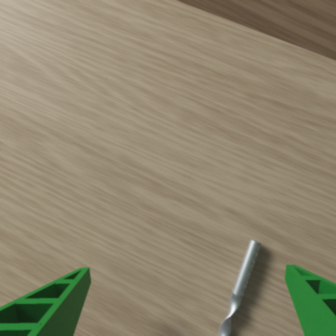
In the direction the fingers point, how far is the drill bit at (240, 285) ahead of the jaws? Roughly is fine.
1 cm.

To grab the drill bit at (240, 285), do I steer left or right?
Right.

